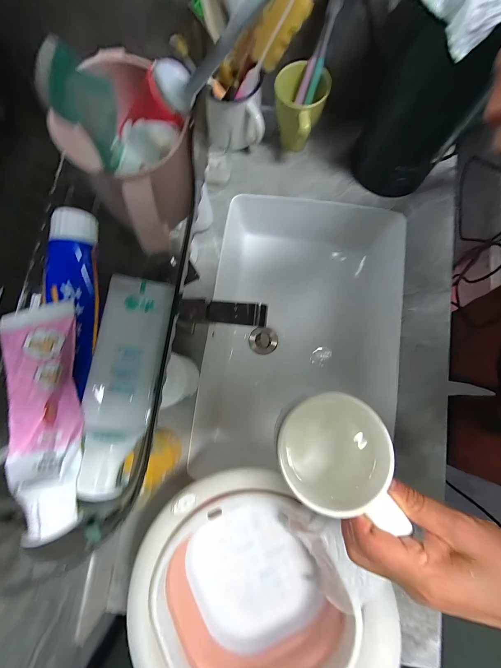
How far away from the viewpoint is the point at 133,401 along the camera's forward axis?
6.64 inches

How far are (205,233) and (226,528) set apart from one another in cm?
49.3

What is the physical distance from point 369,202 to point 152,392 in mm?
506

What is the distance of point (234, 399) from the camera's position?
53.8 cm

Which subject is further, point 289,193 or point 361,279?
point 361,279

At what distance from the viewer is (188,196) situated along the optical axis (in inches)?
6.92

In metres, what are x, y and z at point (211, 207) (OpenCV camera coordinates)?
(-0.070, -0.228, 0.474)

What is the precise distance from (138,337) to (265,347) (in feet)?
1.311

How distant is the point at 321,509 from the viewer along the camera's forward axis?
19.4 cm

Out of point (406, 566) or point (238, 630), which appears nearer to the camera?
point (406, 566)

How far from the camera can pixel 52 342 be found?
0.531 feet

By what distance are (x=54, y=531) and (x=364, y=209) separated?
0.576 meters

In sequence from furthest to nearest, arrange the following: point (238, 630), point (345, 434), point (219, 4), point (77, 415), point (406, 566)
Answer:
point (219, 4) > point (238, 630) > point (345, 434) > point (406, 566) > point (77, 415)

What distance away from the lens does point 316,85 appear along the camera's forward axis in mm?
431

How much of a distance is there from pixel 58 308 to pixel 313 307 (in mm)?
487

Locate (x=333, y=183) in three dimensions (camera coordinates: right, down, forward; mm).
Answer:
(156, -282, 494)

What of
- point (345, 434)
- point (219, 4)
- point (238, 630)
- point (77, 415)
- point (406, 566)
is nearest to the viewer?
point (77, 415)

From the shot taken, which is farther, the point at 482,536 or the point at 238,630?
the point at 238,630

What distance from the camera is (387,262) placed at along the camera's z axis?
52.6 cm

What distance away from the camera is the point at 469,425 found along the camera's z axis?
0.436 m

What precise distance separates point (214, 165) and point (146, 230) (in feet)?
1.204

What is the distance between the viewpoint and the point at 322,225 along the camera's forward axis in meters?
0.509

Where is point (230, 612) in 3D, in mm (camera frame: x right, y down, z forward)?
(-29, 392, 371)
